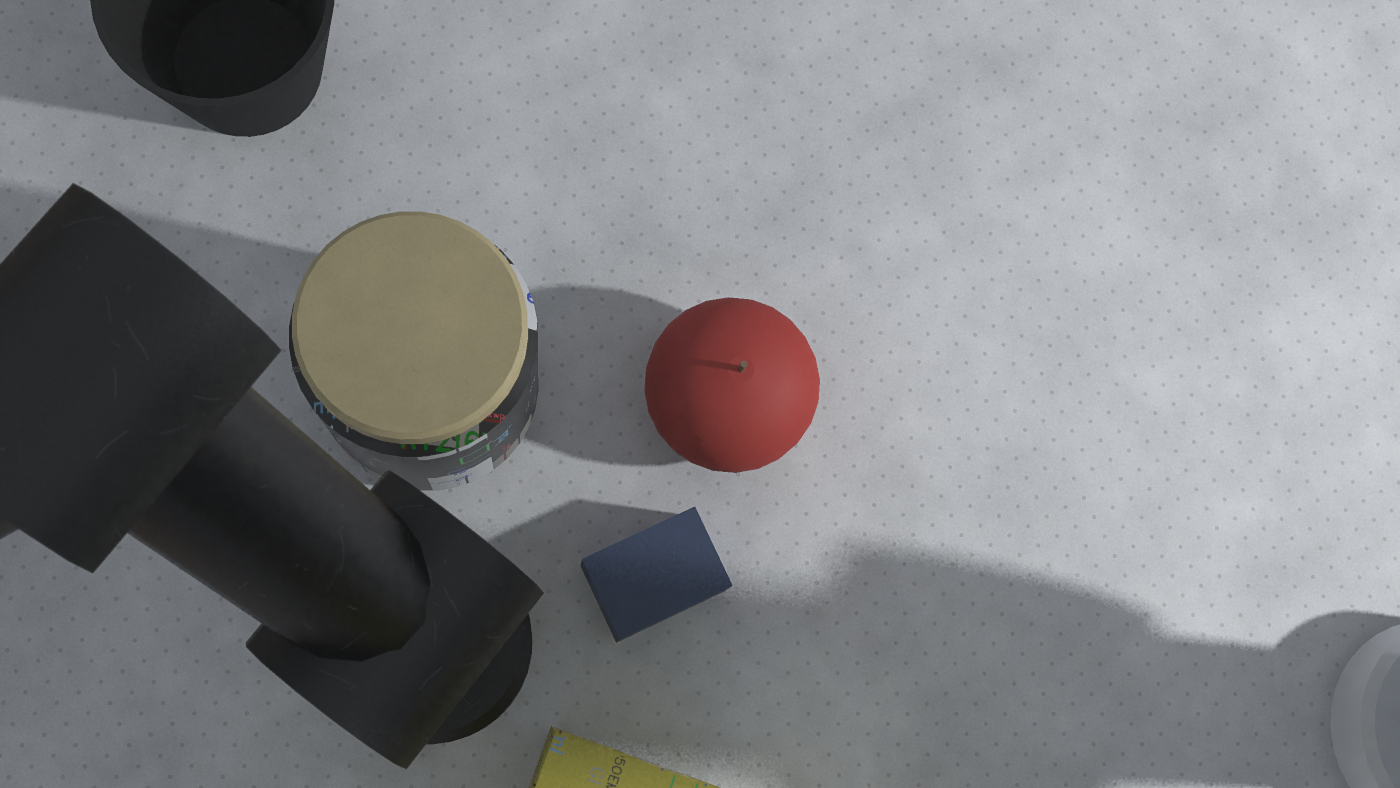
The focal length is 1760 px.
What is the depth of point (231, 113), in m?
0.67
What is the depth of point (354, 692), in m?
0.48
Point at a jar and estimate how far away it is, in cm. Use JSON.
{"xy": [417, 348], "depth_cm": 60.2}
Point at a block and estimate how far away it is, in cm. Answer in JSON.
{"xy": [655, 574], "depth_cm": 68.3}
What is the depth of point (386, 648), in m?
0.48
